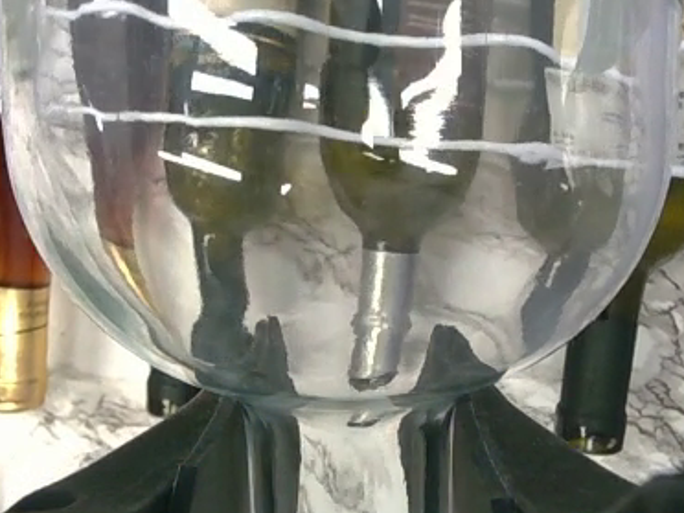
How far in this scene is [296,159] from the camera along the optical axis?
0.216ft

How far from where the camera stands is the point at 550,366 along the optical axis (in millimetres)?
348

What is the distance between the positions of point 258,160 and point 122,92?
1.5 centimetres

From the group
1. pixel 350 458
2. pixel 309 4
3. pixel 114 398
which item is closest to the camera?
pixel 309 4

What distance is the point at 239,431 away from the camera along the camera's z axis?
104mm

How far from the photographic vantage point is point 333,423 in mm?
87

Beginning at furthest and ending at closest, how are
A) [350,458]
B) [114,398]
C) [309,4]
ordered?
1. [114,398]
2. [350,458]
3. [309,4]

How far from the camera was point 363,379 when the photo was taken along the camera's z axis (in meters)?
0.079

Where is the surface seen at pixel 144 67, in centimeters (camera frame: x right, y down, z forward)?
(-1.8, -1.7, 6.7)

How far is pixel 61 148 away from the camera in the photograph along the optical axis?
7.4 cm

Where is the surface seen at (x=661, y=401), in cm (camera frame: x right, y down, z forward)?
(15.5, 7.0, 33.8)

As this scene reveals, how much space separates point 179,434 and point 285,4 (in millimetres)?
60

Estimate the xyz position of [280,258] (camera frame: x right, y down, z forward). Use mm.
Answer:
(-6, 0, 70)

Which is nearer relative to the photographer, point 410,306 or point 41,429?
point 410,306

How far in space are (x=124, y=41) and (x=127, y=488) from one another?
0.153 ft

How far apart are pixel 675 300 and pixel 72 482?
12.34 inches

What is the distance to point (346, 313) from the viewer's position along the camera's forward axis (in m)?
0.073

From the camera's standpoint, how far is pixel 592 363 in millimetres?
291

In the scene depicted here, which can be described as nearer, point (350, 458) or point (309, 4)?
point (309, 4)

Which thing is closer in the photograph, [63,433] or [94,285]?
[94,285]

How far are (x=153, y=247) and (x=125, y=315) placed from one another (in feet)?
0.036

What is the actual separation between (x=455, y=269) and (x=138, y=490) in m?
0.041

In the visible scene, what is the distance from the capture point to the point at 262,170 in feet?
0.217
